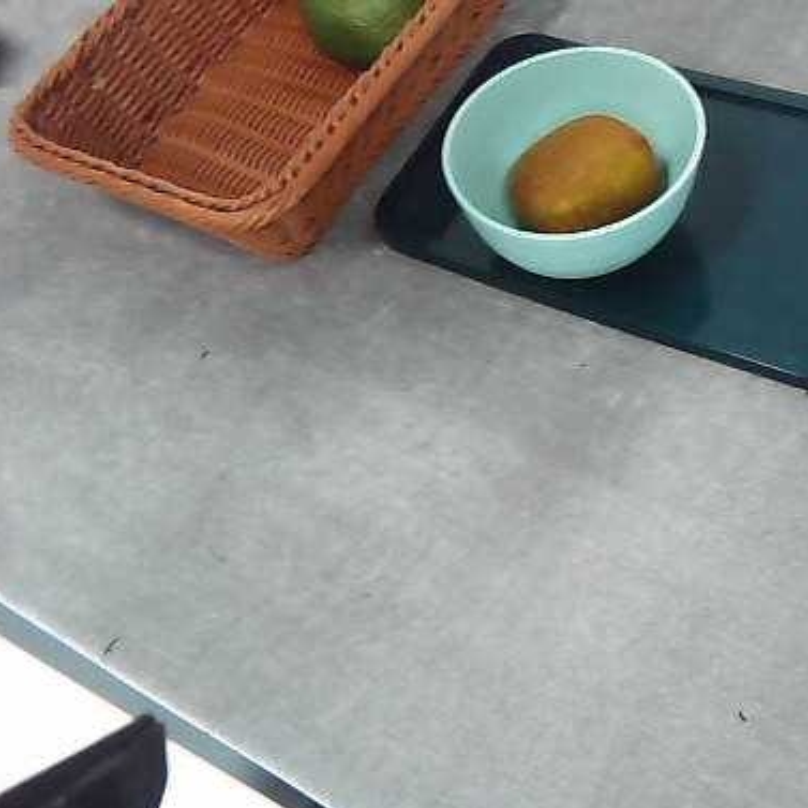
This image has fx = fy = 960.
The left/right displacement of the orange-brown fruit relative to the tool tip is 0.030 m to the right.
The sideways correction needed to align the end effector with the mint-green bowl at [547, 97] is 0.013 m to the right.
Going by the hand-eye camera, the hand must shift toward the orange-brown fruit up.
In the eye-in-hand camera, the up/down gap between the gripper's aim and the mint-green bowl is 0.090 m up.
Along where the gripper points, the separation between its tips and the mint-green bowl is 0.419 m.
